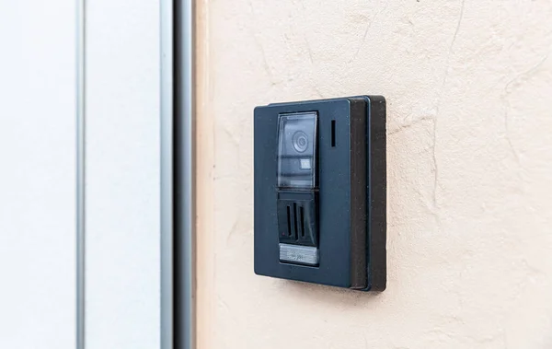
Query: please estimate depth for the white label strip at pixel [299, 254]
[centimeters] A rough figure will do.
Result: 68
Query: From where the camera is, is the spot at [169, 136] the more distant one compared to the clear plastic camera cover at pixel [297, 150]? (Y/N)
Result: Y
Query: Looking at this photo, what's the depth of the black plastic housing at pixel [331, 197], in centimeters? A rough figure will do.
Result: 65
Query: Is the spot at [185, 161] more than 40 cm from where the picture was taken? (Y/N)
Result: Y
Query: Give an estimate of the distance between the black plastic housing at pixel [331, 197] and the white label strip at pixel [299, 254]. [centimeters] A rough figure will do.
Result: 5
